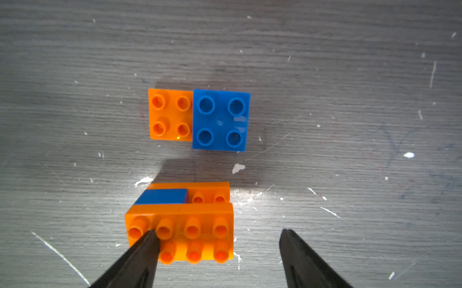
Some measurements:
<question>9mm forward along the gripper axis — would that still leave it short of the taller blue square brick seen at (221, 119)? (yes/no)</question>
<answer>Yes</answer>
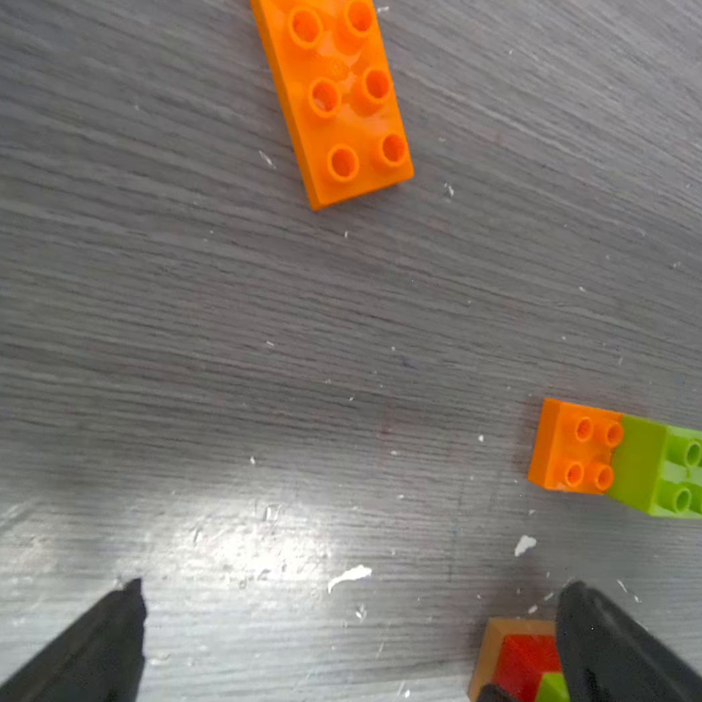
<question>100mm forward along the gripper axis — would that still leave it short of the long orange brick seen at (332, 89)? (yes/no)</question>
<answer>No</answer>
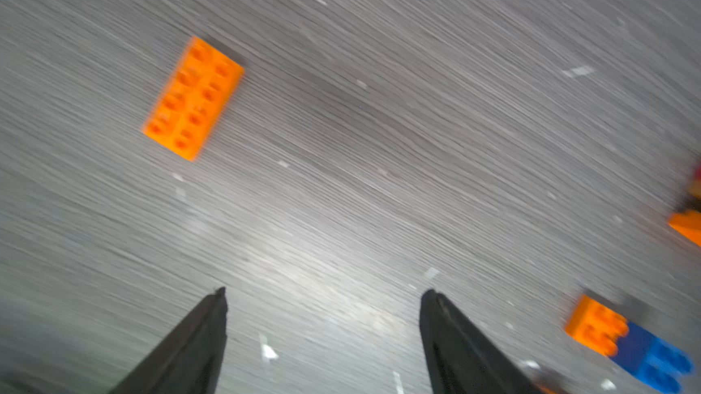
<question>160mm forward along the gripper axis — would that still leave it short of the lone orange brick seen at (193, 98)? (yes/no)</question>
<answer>No</answer>
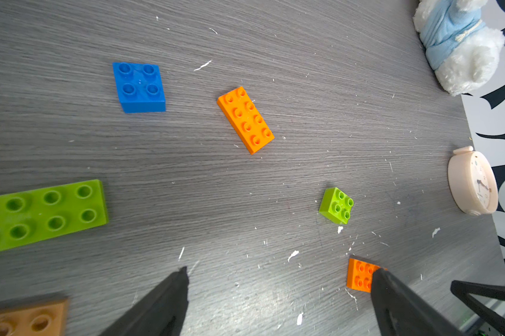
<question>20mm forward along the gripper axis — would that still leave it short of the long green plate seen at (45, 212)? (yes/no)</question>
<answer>Yes</answer>
